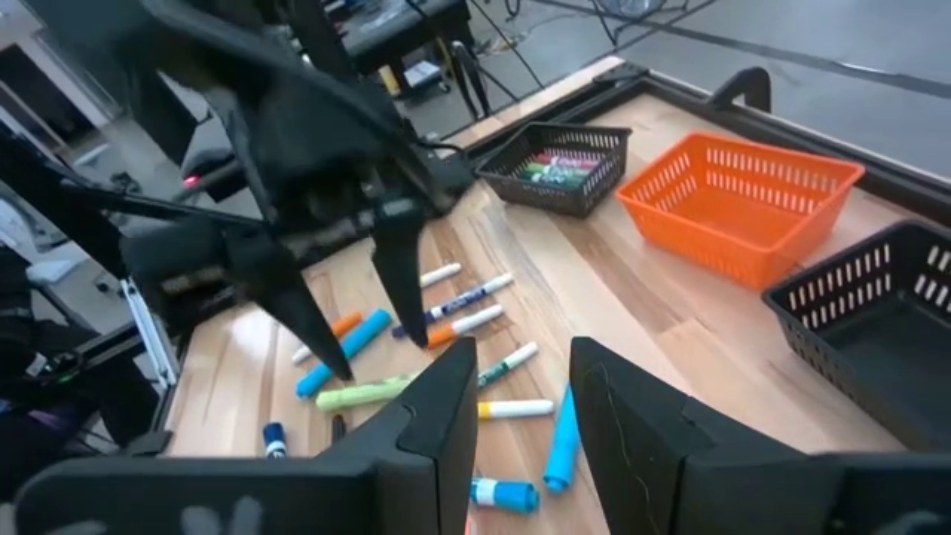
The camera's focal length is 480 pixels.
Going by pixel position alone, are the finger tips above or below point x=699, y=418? above
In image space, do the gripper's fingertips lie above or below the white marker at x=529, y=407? above
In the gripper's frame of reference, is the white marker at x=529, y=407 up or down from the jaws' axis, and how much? 0.173 m down
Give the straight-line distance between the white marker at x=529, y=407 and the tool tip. roughly 0.276 m
